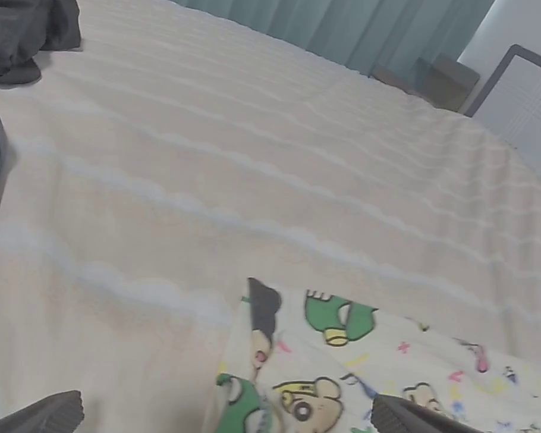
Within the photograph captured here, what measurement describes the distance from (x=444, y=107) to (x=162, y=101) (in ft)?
4.68

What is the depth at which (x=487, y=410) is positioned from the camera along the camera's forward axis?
6.28 inches

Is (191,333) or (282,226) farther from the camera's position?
(282,226)

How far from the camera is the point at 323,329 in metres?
0.16

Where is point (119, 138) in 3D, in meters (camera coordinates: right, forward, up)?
(-0.119, 0.226, 0.064)

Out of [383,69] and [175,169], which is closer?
[175,169]

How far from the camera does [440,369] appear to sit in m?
0.17

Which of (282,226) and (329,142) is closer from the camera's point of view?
(282,226)

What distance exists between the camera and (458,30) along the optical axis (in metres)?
1.31

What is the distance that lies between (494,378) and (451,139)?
664 millimetres

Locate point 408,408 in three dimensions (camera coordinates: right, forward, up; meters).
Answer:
(0.042, 0.077, -0.054)

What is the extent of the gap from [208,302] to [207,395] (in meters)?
0.05

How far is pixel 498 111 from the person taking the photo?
3.532 ft

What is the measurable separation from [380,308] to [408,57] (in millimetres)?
1651

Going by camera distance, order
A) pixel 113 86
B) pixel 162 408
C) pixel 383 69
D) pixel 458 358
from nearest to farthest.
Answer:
pixel 162 408, pixel 458 358, pixel 113 86, pixel 383 69

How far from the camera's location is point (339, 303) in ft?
0.57

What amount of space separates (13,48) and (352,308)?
351 millimetres

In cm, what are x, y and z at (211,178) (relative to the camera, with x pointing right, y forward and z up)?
(-4.5, 23.4, 3.0)

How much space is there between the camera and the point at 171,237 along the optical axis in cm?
17.5

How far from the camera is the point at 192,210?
200 millimetres

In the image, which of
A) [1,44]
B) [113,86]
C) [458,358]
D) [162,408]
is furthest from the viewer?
[113,86]

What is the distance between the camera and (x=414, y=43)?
1.40 meters

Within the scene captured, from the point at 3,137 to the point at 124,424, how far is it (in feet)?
0.62
